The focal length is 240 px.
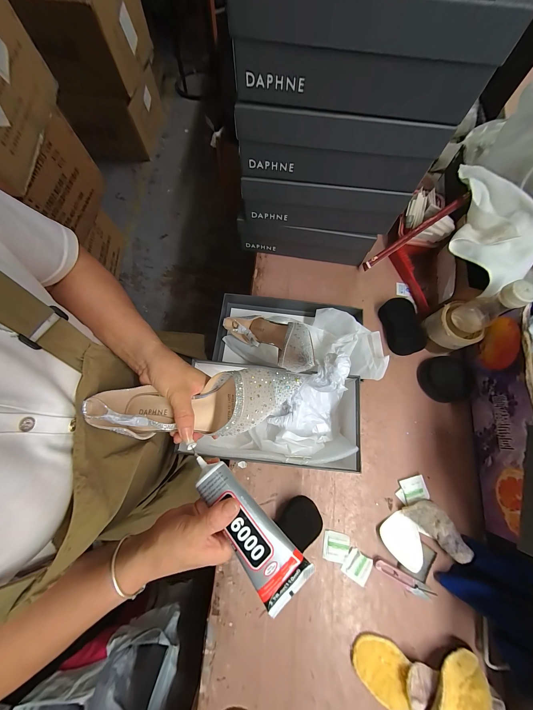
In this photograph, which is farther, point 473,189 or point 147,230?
point 147,230

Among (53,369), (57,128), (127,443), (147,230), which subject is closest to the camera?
(53,369)

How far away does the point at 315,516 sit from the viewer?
41.6cm

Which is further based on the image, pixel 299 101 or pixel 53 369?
pixel 299 101

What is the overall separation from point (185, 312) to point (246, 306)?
890 mm

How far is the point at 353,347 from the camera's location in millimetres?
467

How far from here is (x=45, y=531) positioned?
8.39 inches

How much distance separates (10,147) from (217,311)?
88.2 cm

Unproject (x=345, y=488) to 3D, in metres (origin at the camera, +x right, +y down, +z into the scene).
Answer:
(0.148, 0.249, 0.448)

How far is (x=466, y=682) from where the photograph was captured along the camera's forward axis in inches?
13.86

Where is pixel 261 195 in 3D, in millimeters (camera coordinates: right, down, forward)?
(-9, -293, 440)

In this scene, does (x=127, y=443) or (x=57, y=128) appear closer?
(x=127, y=443)

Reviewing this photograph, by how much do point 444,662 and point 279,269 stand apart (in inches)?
28.85

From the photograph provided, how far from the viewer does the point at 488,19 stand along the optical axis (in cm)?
24.5

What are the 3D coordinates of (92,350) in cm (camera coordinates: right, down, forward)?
(-18.1, -0.4, 25.0)

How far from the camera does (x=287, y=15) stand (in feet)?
0.923

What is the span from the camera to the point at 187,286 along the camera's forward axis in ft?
4.375

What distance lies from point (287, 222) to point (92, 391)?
45.7 centimetres

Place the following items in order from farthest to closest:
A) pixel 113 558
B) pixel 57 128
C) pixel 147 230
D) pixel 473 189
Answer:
pixel 147 230 → pixel 57 128 → pixel 473 189 → pixel 113 558

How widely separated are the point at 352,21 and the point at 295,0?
0.066 m

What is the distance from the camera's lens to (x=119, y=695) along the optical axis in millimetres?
458

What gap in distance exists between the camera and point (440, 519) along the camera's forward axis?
0.412 m

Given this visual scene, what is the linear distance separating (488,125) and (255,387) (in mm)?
838
